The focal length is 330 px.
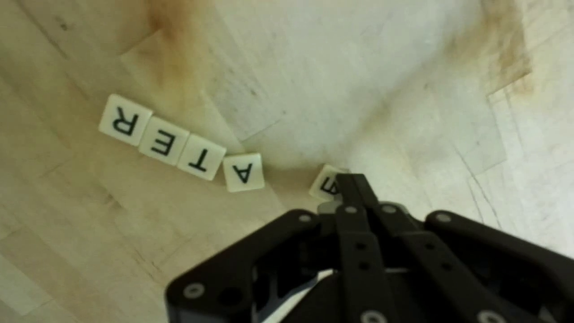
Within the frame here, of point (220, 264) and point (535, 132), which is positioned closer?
point (220, 264)

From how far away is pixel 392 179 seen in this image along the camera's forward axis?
0.178 meters

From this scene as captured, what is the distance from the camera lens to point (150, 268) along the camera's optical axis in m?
0.187

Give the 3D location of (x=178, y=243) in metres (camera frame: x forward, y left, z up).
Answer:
(0.182, 0.061, -0.045)

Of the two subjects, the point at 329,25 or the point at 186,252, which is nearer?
the point at 329,25

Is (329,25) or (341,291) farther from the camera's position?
(329,25)

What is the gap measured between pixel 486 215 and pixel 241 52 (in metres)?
0.164

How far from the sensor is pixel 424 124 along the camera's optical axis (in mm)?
167

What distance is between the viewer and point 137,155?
0.161 meters

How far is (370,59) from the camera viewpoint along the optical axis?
0.500ft

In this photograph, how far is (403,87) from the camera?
0.521 feet

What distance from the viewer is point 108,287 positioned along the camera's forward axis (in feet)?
0.621

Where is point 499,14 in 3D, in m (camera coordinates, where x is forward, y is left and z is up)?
(0.149, -0.095, 0.067)

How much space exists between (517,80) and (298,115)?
0.358ft

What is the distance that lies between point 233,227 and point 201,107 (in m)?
0.068

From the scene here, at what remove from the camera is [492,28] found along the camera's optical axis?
0.496 feet

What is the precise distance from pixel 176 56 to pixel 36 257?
0.134 meters
